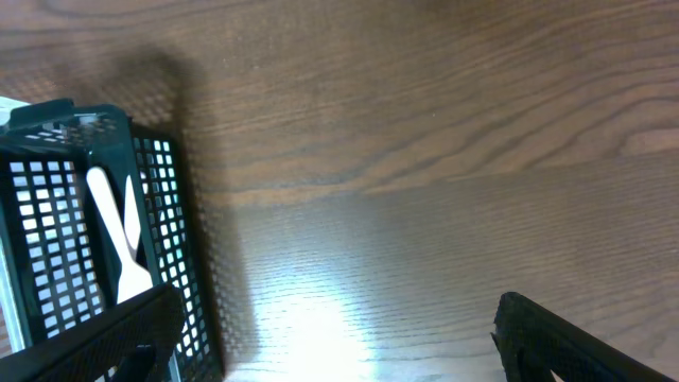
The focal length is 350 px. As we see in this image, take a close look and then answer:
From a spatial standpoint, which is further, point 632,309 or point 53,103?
point 632,309

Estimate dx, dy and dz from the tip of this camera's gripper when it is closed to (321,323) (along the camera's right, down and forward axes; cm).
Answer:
(-1.4, 9.6, 24.1)

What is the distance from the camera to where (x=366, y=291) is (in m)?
0.33

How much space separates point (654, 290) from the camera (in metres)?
0.30

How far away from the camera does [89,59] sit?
0.35m

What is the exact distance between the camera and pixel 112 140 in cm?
33.0

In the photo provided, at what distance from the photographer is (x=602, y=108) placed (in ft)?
0.95

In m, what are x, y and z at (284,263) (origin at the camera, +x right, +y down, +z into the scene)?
(-0.050, 0.072, 0.336)

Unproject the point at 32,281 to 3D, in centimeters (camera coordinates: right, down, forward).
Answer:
(-25.3, 7.7, 28.4)

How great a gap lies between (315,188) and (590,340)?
0.888ft

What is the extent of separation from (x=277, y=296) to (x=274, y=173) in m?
0.12

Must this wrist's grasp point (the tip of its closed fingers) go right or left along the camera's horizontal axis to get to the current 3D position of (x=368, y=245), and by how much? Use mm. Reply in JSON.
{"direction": "right", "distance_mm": 31}

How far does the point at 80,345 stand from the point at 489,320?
1.075ft

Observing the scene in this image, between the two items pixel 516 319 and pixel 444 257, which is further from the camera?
pixel 444 257

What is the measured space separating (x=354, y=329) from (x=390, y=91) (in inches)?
8.93

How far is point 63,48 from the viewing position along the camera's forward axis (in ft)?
1.14

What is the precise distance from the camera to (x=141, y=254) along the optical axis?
0.34m

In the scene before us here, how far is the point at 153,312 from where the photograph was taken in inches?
3.32

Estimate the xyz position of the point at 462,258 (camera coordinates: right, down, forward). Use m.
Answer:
(0.115, 0.063, 0.315)

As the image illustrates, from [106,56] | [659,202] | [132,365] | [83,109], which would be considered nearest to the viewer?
[132,365]

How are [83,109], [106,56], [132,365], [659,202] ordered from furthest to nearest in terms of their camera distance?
1. [106,56]
2. [659,202]
3. [83,109]
4. [132,365]

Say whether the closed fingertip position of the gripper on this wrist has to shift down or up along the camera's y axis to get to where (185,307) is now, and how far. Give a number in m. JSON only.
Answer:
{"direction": "down", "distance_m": 0.069}

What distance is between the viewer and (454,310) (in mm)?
319

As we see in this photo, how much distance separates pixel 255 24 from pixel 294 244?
0.21 m

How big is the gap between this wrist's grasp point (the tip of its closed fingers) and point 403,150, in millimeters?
238

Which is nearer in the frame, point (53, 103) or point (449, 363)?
point (53, 103)

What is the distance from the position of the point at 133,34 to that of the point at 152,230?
20.9 centimetres
